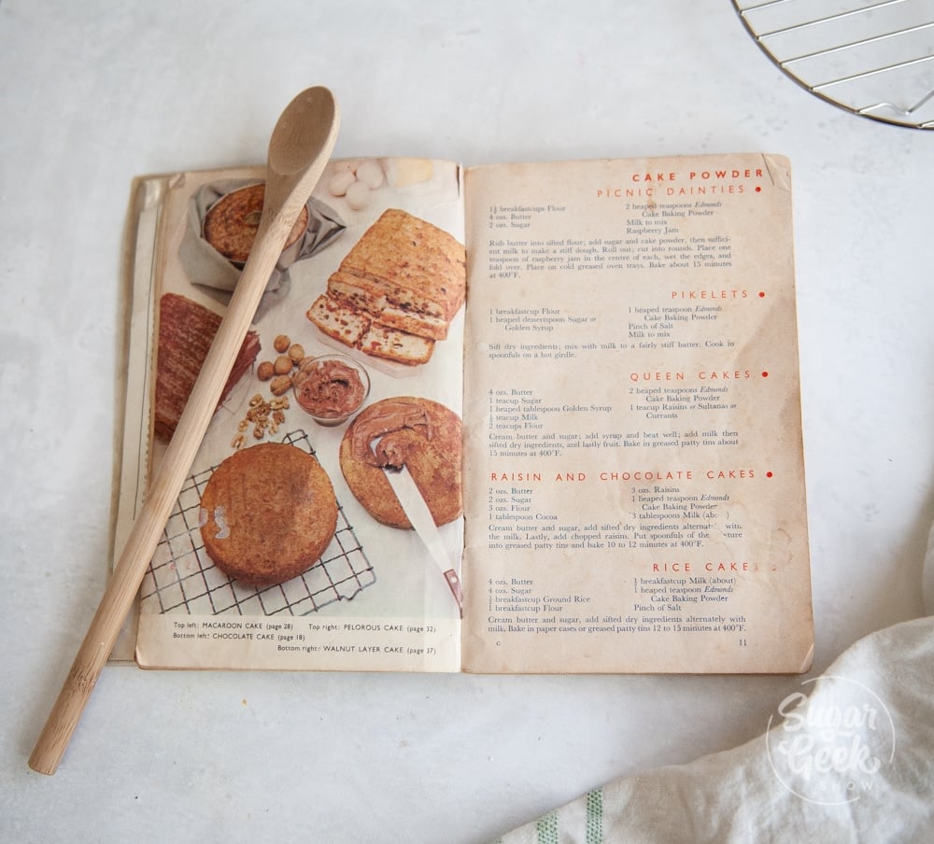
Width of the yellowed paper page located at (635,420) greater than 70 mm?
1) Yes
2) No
1

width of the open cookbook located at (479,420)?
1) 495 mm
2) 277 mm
2

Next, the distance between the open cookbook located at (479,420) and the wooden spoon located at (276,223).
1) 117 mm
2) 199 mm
1

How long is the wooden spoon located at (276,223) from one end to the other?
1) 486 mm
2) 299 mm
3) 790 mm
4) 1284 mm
2

